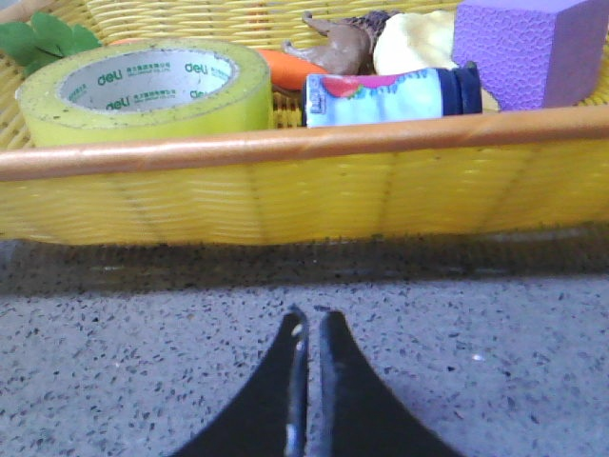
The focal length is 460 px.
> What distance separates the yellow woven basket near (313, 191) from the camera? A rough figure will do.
16cm
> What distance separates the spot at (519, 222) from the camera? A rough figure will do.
19cm
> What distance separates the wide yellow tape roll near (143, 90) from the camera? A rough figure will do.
26cm
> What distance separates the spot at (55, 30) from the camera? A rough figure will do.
29cm
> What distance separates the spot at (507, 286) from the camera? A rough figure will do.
18cm
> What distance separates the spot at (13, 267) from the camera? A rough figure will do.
21cm
